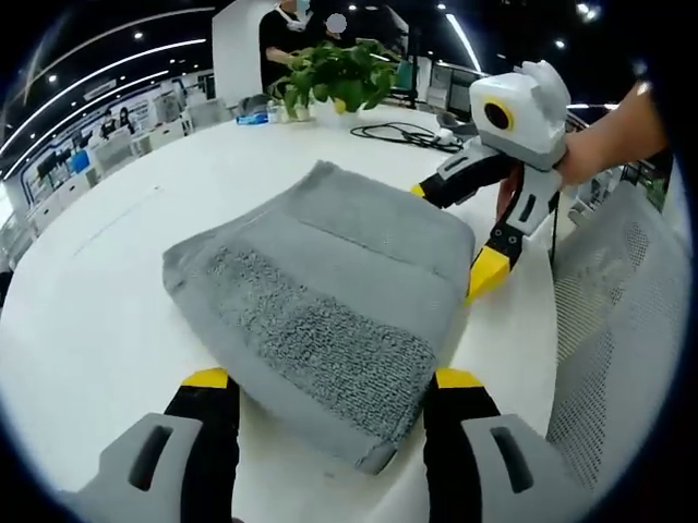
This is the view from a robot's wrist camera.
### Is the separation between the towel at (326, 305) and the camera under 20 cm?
yes

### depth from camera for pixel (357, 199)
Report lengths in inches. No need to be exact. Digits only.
7

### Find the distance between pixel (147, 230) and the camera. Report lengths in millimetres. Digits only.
217

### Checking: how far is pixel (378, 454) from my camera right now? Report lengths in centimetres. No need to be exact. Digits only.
7

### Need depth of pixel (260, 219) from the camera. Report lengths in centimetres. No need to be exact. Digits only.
16

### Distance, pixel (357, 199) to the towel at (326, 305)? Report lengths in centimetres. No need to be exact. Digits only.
10

